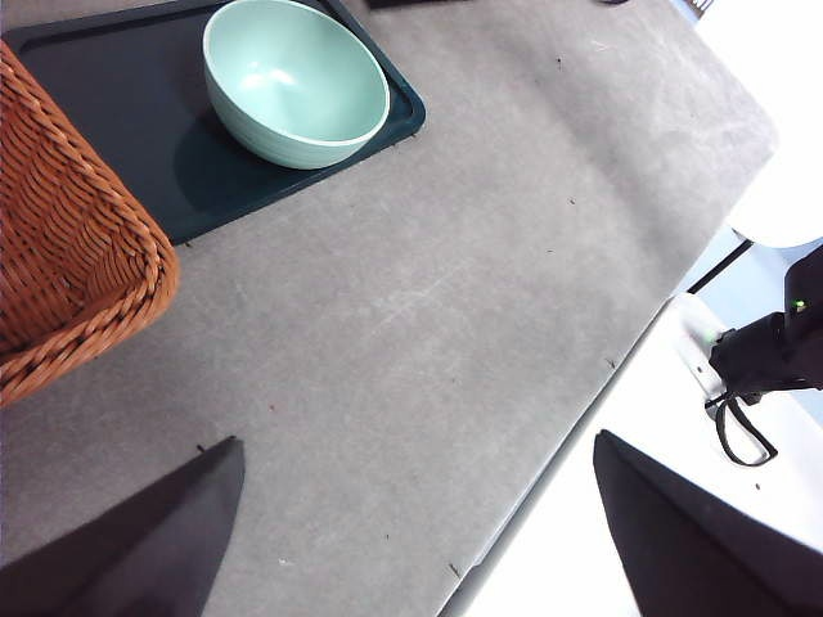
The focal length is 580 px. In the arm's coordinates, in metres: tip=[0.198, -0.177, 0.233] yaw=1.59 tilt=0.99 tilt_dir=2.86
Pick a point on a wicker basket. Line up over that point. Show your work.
Wicker basket: at (86, 260)
Going straight down, the gripper lands at: (250, 585)
Gap right in the image: about -0.108 m
Gap up in the image: about 0.138 m
Image right, in the arm's axes = (cos(yaw), sin(yaw)) = (cos(1.59), sin(1.59)) = (-0.019, 1.000)
Image up, in the arm's axes = (-sin(yaw), cos(yaw)) = (-1.000, -0.019)
Move = gap right * image right + gap up * image up = -0.108 * (-0.019, 1.000) + 0.138 * (-1.000, -0.019) = (-0.136, -0.111) m
New position = tip + move = (0.198, -0.177) + (-0.136, -0.111) = (0.062, -0.288) m
Distance to move = sqrt((-0.136)^2 + (-0.111)^2) = 0.176 m
Already lined up (within 0.02 m)? 0.176 >= 0.02, so no
